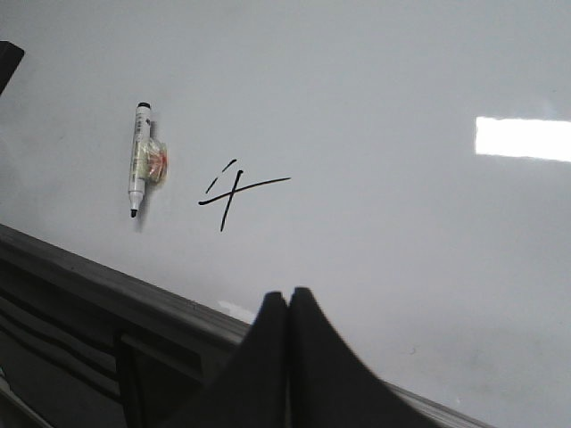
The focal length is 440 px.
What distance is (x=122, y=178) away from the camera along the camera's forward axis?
0.496 metres

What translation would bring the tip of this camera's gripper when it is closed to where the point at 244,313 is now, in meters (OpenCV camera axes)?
(-0.038, 0.057, 0.239)

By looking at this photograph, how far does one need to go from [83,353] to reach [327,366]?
0.621 meters

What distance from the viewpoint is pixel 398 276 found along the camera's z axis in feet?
1.018

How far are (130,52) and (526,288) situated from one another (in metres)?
0.521

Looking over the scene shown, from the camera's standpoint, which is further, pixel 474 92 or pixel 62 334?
pixel 62 334

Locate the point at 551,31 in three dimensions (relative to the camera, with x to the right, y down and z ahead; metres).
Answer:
(0.189, -0.125, 0.317)

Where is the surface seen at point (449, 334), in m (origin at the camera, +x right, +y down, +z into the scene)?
(0.103, 0.084, 0.282)

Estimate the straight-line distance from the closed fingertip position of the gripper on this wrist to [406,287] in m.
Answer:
0.206

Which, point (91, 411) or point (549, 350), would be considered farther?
point (91, 411)

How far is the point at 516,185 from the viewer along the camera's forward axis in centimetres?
29.6

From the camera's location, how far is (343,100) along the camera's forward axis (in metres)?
0.383

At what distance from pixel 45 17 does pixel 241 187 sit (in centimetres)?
54.0

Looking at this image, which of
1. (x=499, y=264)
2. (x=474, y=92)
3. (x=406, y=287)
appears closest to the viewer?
(x=499, y=264)

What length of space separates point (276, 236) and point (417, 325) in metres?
0.134

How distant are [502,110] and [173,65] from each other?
0.367 metres

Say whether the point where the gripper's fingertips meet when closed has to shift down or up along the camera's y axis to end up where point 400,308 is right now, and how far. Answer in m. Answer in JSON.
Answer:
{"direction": "down", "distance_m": 0.039}

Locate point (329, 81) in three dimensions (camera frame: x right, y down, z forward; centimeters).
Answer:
(3.7, -11.2, 39.7)

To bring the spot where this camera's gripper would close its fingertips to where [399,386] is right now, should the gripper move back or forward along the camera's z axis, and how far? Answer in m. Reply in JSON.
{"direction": "forward", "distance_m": 0.169}

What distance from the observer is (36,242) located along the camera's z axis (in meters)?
0.511

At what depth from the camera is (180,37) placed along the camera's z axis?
0.529 meters

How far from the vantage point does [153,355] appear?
0.514 meters

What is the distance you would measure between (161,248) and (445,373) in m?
0.274

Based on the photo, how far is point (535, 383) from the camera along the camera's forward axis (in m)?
0.253

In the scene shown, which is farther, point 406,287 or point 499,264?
point 406,287

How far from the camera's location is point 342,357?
0.267ft

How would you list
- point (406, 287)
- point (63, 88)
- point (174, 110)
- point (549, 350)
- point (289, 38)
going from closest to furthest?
point (549, 350), point (406, 287), point (289, 38), point (174, 110), point (63, 88)
